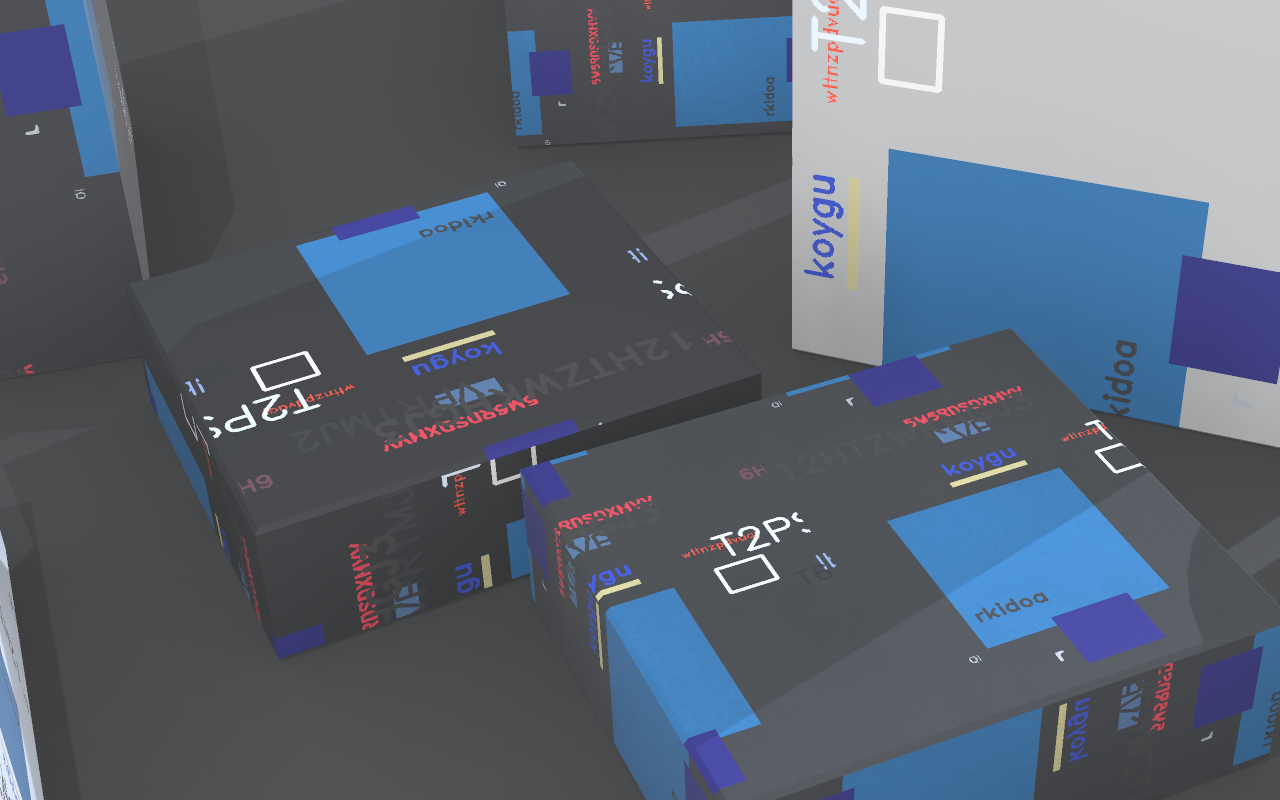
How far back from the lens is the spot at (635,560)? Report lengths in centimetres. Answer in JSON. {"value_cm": 31}
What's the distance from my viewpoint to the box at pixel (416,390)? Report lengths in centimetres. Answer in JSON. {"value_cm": 35}
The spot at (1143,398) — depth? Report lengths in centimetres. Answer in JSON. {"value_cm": 37}
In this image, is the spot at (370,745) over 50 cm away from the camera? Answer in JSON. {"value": false}
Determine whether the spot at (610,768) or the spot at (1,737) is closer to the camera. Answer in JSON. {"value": "spot at (1,737)"}
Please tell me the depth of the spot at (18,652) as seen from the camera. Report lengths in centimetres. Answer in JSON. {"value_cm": 33}
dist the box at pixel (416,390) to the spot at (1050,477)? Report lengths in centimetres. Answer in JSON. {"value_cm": 10}
